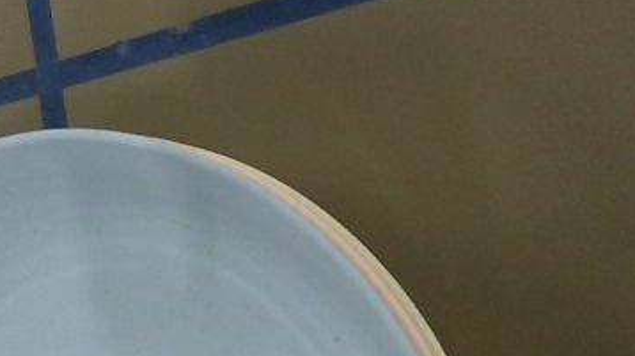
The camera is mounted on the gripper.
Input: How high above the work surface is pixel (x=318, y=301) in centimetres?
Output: 1.8 cm.
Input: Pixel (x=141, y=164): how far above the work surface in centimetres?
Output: 3.4 cm.
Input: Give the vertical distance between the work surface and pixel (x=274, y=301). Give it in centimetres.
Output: 1.5 cm.
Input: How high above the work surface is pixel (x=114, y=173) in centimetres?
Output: 3.2 cm.
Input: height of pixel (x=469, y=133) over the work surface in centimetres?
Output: 0.0 cm.
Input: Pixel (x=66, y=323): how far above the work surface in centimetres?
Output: 1.6 cm.
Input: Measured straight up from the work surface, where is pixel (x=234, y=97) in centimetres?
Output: 0.0 cm.
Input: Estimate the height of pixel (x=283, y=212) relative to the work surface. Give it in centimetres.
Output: 3.1 cm.
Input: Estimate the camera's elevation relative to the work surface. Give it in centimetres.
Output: 23.0 cm.
